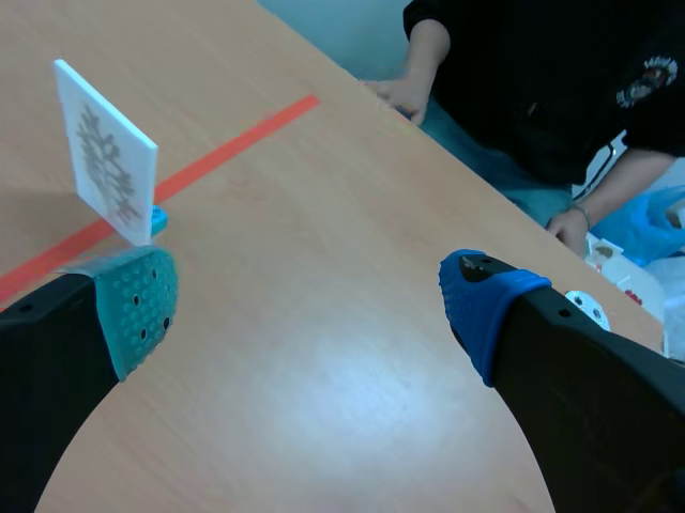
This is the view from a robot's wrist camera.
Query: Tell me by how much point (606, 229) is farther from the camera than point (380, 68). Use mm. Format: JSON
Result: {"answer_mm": 574}
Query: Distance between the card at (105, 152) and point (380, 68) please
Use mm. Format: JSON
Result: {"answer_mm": 922}
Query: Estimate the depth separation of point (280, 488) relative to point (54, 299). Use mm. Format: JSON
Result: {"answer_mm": 246}
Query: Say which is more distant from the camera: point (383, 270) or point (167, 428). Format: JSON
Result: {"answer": "point (383, 270)"}
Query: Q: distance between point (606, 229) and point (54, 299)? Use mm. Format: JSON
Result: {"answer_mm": 1925}
